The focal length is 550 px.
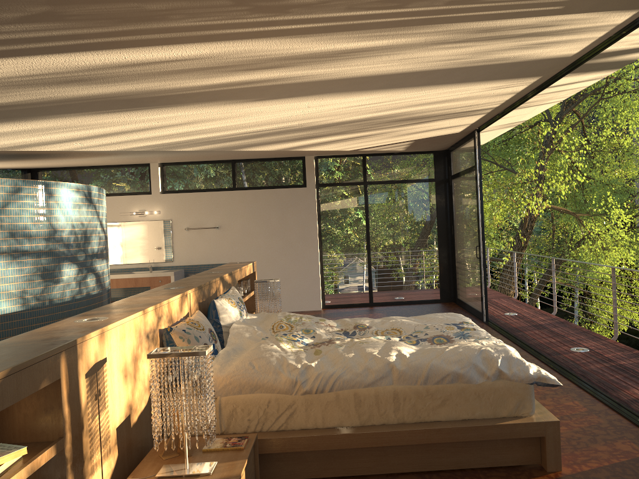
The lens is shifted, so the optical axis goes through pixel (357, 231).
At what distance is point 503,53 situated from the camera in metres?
3.43

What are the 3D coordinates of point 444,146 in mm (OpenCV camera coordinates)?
(1336, -1302, 8509)

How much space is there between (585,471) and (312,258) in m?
6.30

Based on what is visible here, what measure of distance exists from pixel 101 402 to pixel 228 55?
1555 mm

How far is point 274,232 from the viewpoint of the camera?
881 cm

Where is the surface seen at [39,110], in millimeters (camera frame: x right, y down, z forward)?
(-1529, -582, 2649)

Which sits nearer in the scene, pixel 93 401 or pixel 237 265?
pixel 93 401

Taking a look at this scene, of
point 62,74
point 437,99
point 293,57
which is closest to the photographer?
point 62,74

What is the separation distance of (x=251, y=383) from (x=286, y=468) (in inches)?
19.1

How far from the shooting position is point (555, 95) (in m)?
5.68

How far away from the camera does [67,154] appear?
13.6 feet

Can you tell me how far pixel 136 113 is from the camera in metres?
3.06

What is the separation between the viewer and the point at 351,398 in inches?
116

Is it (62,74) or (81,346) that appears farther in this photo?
(62,74)

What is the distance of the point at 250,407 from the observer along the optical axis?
293 cm

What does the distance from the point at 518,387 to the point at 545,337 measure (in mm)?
3306

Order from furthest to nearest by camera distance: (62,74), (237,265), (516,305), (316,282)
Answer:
(316,282)
(516,305)
(237,265)
(62,74)

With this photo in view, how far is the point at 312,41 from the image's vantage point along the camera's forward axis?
2476 millimetres

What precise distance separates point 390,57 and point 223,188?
20.7 feet

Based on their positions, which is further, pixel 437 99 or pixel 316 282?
pixel 316 282

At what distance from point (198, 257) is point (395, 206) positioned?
3273mm

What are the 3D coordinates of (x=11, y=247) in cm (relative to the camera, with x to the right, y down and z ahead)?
(-210, 10, 334)

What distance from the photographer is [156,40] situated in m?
2.11
